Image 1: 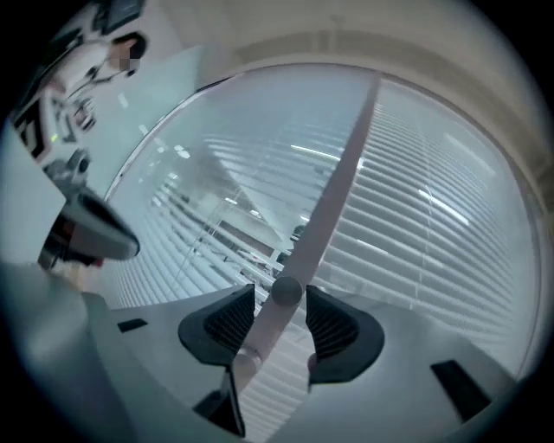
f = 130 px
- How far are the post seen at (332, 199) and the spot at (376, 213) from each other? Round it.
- 6 cm
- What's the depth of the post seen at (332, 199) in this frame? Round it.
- 16 cm
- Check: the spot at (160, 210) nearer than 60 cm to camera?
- Yes
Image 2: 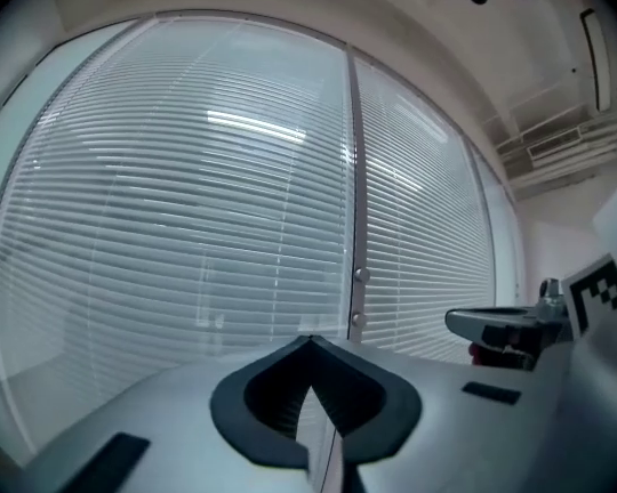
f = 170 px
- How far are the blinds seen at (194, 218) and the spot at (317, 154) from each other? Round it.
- 19 cm
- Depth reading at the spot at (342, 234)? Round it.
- 25 cm
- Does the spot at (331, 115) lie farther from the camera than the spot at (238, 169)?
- Yes
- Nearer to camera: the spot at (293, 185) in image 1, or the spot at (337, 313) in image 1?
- The spot at (337, 313) in image 1
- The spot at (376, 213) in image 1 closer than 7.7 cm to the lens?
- No
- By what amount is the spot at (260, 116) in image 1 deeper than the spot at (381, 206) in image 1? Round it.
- 17 cm
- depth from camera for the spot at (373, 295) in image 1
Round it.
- 12 cm
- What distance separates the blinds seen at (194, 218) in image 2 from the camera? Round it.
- 17 cm
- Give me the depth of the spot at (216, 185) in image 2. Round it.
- 18 cm
